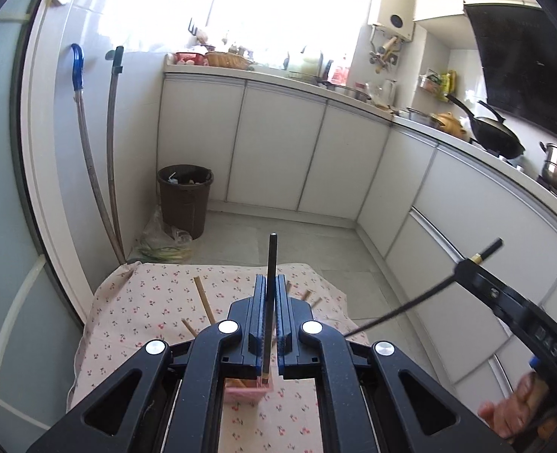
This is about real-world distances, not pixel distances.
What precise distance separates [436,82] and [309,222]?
4.429 feet

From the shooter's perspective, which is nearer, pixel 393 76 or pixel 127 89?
pixel 127 89

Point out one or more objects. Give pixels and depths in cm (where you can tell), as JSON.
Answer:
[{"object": "brown trash bin", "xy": [185, 199], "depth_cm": 90.9}, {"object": "cherry-print cloth", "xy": [128, 311], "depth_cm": 40.3}, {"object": "black chopstick", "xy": [272, 258]}]

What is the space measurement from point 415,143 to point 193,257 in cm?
116.9

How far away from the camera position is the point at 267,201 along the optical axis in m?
1.297

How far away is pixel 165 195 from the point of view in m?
0.907

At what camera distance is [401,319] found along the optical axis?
90.2cm

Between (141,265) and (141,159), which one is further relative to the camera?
(141,159)

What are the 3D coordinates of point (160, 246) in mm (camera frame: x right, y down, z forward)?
(-500, 85, 897)

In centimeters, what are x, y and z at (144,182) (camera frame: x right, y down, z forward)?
(-62.5, -20.7, 94.6)

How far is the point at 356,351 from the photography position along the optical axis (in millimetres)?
72

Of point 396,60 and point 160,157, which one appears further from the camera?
point 396,60

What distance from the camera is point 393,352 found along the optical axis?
0.062 m

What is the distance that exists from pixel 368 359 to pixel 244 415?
368 millimetres

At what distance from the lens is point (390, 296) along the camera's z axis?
102.7cm

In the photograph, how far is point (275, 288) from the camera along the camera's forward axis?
11.3 cm

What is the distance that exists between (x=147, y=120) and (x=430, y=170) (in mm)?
1262

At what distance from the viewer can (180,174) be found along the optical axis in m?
1.034
